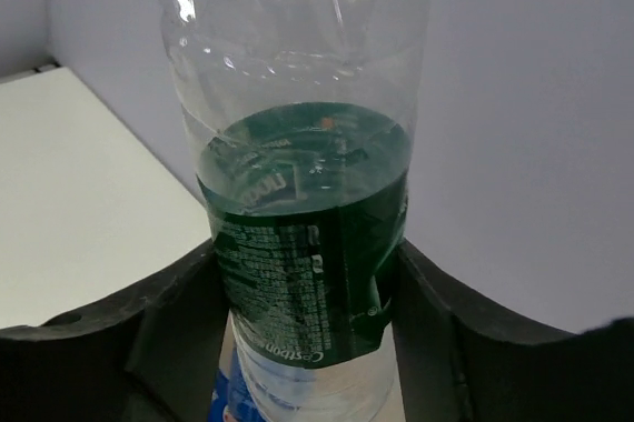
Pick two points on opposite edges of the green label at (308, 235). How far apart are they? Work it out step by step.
True size ≈ 5.1 cm
Endpoints: (213, 231), (400, 239)
Apparent size = sqrt((400 - 213)^2 + (239 - 231)^2) = 187 px
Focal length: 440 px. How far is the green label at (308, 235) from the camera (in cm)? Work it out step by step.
Depth = focal length * true size / apparent size = 440 * 5.1 / 187 = 12.0 cm
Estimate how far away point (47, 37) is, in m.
0.654
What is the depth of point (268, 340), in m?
0.125
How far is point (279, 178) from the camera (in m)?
0.107
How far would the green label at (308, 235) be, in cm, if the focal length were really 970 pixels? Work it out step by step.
Depth = focal length * true size / apparent size = 970 * 5.1 / 187 = 26.5 cm
